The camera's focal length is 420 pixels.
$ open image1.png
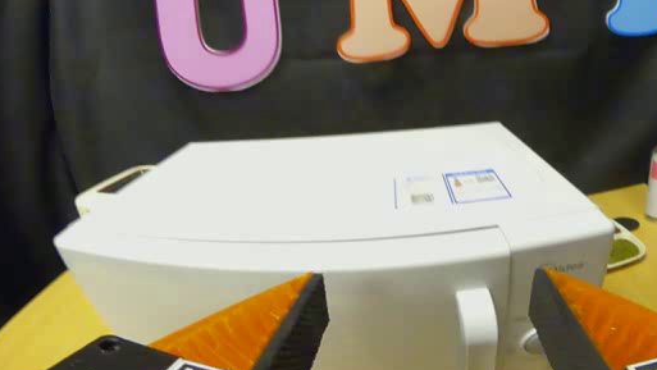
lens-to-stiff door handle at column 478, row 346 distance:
23.2 cm.
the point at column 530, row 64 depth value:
59.4 cm.
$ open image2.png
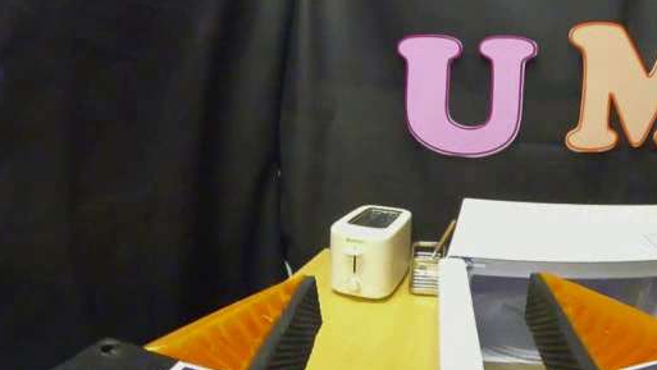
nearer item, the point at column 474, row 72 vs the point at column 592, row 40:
The point at column 592, row 40.
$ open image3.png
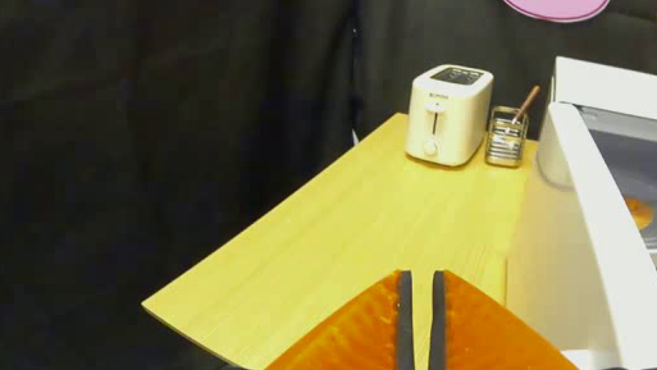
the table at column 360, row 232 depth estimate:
58.0 cm.
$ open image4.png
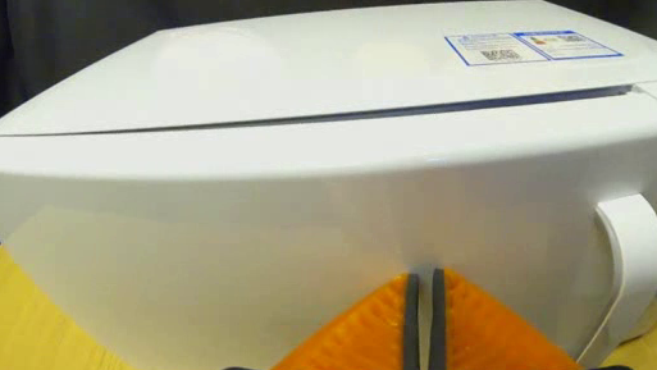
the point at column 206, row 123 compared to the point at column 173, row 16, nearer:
The point at column 206, row 123.
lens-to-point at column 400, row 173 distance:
12.1 cm.
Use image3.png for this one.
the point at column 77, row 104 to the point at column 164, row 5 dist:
21.8 cm.
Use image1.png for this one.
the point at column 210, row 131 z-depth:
78.8 cm.
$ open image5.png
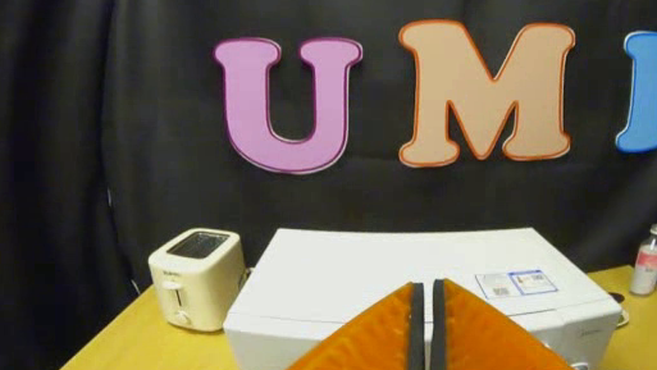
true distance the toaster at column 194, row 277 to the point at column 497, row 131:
64.6 cm.
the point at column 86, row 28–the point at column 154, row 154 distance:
36.4 cm.
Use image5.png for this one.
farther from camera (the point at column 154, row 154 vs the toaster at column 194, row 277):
The point at column 154, row 154.
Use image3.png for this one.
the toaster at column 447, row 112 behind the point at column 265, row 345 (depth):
27.6 cm.
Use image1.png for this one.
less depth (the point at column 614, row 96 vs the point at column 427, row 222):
The point at column 427, row 222.
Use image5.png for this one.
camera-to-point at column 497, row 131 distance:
74.9 cm.
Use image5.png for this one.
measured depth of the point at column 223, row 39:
81.8 cm.
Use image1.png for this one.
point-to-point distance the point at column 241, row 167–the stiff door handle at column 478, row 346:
30.0 cm.
